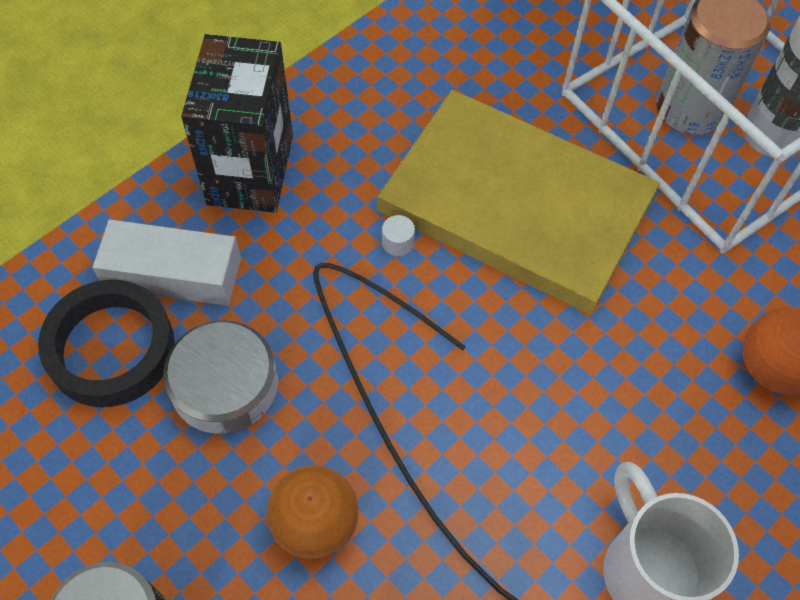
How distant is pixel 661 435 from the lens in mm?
749

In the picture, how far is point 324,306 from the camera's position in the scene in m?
0.793

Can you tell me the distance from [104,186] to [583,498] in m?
1.261

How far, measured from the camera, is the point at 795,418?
75.8 cm

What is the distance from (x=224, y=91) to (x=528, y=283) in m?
0.294

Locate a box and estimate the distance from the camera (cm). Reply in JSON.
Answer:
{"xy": [170, 261], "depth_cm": 77.3}

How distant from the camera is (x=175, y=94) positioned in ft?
6.013

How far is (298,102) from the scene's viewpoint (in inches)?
35.36

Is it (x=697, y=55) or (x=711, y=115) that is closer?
(x=697, y=55)

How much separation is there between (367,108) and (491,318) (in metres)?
0.244

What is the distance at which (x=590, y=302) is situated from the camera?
78.2 centimetres

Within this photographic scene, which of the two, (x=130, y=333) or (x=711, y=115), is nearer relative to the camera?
(x=130, y=333)

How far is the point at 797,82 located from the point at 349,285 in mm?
411

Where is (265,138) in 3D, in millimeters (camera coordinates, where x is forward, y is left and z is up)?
(753, 106, 127)

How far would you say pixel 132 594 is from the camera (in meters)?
0.567

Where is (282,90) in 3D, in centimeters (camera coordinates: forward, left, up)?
(80.1, 9.8, 17.5)

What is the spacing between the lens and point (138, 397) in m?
0.755

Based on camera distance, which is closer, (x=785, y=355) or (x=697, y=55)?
(x=785, y=355)
